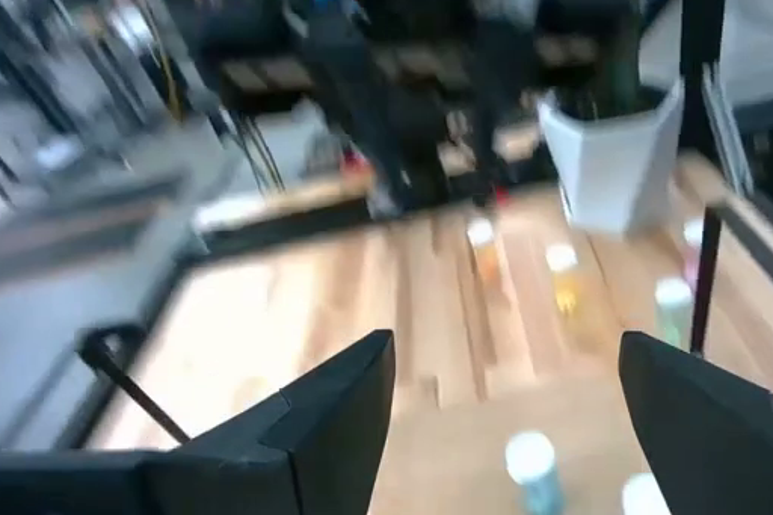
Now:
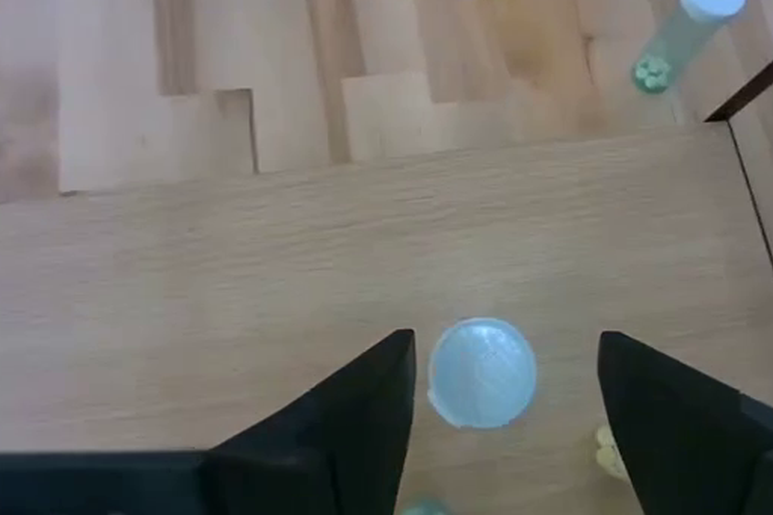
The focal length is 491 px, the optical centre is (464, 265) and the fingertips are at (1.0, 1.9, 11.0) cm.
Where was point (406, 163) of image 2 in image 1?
[518, 396]
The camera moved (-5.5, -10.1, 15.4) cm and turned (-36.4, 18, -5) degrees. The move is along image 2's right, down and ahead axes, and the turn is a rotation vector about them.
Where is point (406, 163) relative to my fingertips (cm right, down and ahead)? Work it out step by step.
In image 1: (518, 396)
Lens distortion: small
Corrected for the turn = (518, 396) rotated by (36.4, -18, 5) degrees = (358, 66)
Disparity in y = 66 - 163 = -97 px
Pixels from centre = 66 - 265 = -199 px
Depth = (focal length * move down - pixels from centre * move ahead) / disparity = (491 * (-10.1) - (-199) * 15.4) / (-97) = (-4959.1 - (-3064.6)) / (-97) = -1894.5 / (-97) = 19.5 cm
Right of the camera = (x - centre x) * depth / focal length = (406 - 464) * 19.5 / 491 = -2.3 cm
Down from the camera = (y - centre y) * depth / focal length = (163 - 265) * 19.5 / 491 = -4.1 cm
From the fingertips = (right, down, depth) - fingertips = (-2.3, -4.1, 19.5) - (1.0, 1.9, 11.0) = (-3.3, -6.0, 8.5) cm
Is that point where the fingertips would close? no
